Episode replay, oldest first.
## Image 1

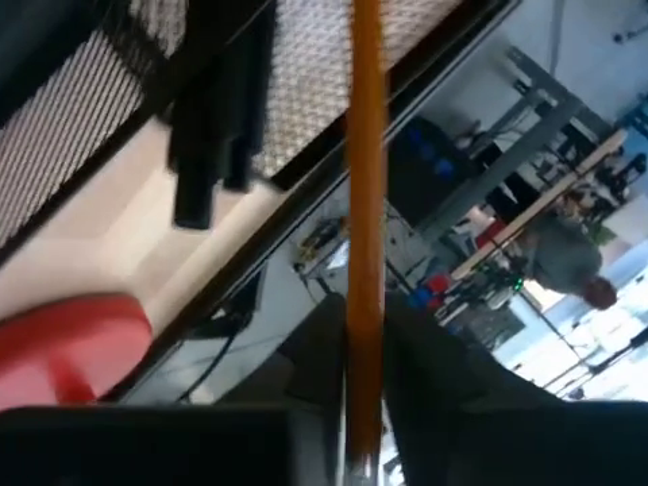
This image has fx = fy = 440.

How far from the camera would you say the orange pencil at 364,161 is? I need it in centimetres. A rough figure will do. 8cm
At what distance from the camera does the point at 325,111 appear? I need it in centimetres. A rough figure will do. 30cm
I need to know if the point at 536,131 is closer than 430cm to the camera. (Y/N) Y
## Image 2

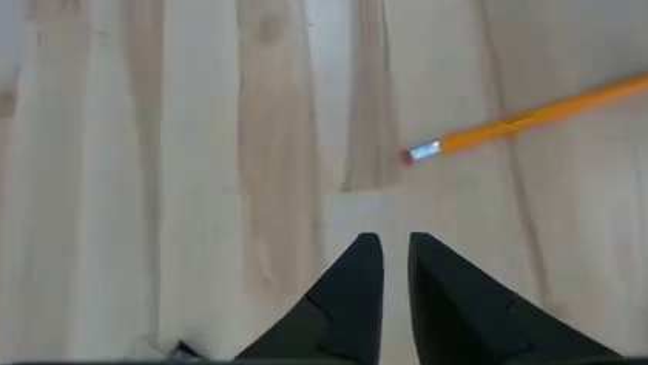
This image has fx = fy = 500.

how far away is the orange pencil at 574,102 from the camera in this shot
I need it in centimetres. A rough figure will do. 25cm
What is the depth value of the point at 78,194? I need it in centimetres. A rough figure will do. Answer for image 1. 22cm
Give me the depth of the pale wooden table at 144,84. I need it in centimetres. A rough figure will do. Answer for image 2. 30cm
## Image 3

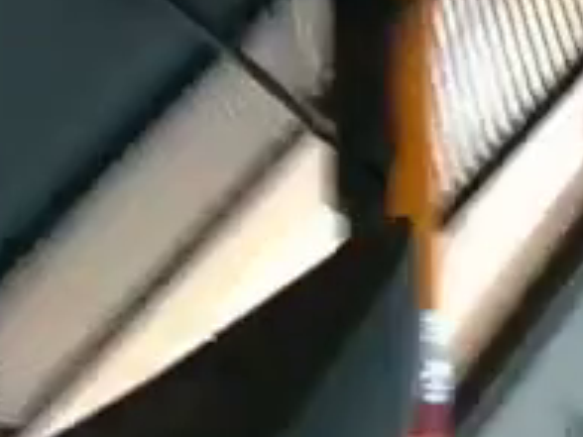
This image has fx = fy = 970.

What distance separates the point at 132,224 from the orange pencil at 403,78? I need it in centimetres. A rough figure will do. 14cm
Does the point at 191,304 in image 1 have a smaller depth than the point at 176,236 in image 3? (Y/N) N
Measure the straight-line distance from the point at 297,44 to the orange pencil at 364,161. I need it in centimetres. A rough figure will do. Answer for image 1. 18cm
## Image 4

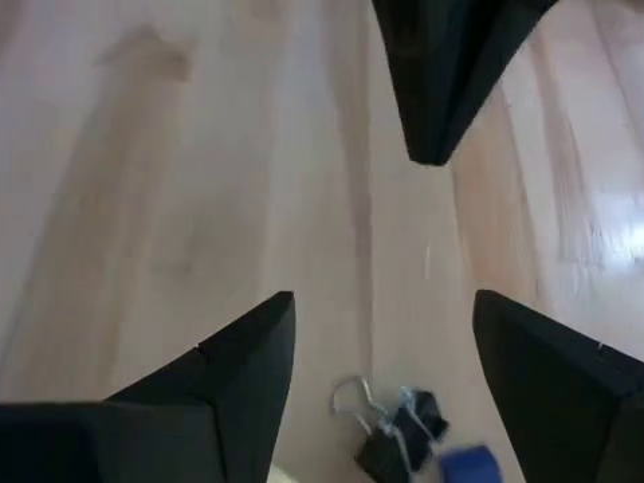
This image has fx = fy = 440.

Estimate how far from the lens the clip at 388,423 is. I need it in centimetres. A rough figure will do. 16cm
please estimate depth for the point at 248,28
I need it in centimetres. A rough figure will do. 24cm
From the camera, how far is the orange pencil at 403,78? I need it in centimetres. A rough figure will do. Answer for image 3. 19cm
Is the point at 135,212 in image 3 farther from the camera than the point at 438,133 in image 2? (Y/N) Y
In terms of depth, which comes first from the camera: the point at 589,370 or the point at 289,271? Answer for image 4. the point at 589,370
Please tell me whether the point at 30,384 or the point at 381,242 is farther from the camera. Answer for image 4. the point at 381,242
